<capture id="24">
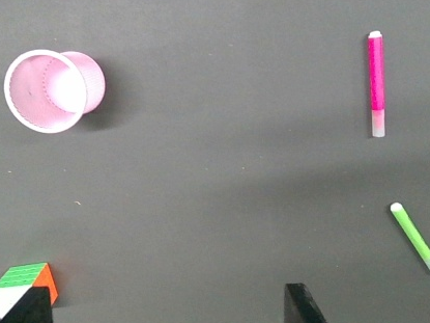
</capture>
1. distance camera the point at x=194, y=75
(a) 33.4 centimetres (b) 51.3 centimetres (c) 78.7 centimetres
b
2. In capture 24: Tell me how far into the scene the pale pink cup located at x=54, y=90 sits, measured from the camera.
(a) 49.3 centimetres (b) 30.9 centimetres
a
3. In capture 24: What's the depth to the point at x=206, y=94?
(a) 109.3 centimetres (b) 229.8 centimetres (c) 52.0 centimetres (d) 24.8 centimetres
c
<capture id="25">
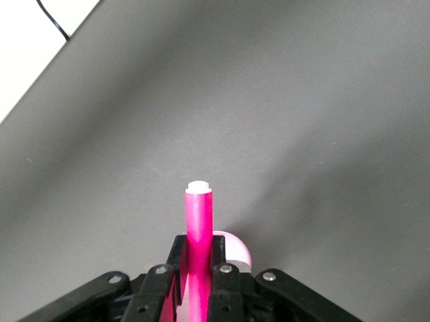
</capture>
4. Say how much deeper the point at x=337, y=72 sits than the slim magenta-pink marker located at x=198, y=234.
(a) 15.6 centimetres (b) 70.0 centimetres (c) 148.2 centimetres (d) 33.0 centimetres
a
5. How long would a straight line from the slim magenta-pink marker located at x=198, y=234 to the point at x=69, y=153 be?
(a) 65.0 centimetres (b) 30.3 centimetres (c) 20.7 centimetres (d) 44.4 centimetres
b
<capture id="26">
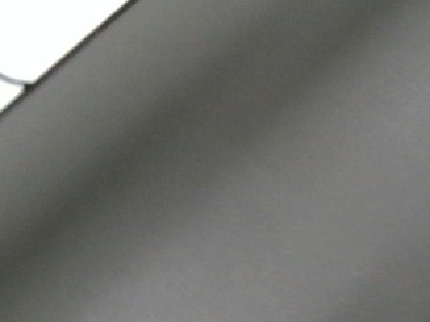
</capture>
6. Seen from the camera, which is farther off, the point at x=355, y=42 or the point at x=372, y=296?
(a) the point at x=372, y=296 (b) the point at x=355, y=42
b
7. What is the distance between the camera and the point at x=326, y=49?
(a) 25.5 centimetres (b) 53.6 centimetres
b
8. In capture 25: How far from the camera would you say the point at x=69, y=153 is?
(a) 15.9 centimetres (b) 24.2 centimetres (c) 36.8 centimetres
c
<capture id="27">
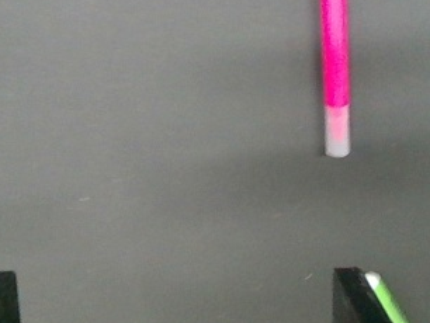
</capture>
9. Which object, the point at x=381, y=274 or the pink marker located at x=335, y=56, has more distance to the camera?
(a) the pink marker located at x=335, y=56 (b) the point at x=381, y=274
b
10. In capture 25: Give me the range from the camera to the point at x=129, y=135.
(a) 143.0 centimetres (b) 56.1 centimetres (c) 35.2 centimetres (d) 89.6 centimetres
c
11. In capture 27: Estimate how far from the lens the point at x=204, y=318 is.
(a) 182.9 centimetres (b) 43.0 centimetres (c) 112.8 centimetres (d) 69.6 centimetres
b
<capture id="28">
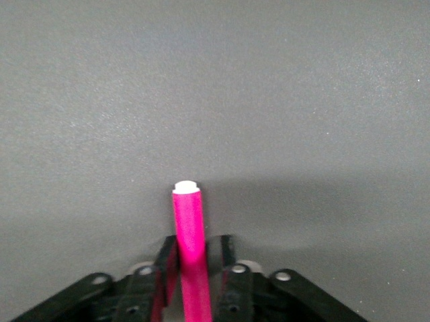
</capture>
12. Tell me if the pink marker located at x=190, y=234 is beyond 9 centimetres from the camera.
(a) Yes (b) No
a
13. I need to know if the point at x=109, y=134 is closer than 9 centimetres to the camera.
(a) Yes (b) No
b
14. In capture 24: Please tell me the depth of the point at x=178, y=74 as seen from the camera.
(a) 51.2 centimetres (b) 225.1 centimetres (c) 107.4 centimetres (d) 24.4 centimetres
a
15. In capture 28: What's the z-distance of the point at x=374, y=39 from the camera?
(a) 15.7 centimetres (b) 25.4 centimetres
a
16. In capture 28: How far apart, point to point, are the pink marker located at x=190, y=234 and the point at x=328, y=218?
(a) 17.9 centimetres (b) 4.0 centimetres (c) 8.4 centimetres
c
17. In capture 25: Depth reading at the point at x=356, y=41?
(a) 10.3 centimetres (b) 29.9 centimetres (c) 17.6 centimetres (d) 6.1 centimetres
b
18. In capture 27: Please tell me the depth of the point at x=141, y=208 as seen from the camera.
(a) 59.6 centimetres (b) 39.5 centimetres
b
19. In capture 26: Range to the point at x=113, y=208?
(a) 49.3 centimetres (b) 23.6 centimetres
a
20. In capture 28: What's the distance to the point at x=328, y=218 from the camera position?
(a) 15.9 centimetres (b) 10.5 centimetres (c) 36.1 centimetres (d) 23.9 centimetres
a
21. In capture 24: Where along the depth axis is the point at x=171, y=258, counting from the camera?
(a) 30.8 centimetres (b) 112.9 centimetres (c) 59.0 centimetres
c
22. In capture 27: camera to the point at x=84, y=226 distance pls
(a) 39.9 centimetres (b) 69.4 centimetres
a
